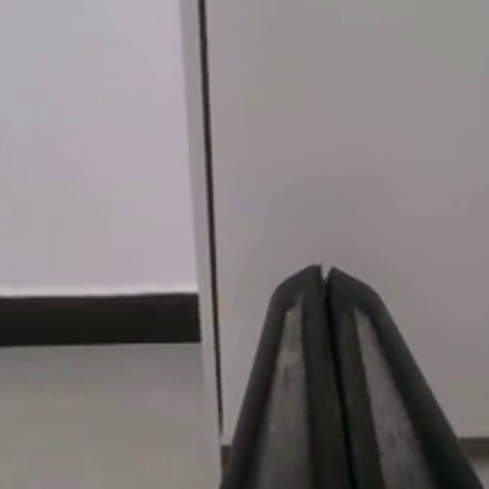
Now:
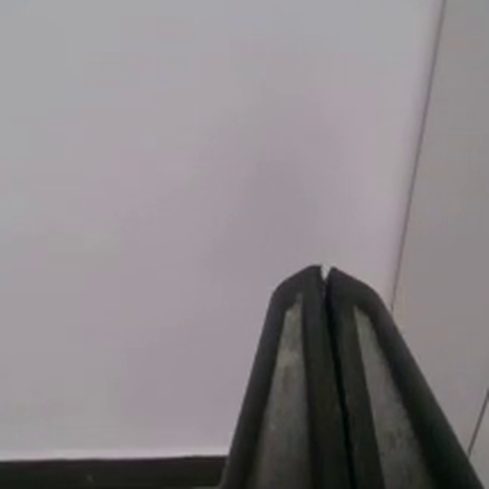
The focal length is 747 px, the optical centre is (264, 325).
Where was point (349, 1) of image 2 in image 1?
out of view
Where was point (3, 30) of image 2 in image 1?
out of view
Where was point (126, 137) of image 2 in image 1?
out of view
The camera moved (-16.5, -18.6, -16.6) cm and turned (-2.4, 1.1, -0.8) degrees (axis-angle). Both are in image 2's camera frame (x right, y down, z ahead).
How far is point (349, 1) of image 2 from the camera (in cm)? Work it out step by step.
Match in image 1: out of view, so can't triangulate
Depth ≈ 48.3 cm
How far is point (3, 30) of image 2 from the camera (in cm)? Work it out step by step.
Match in image 1: out of view, so can't triangulate
Depth ≈ 48.1 cm
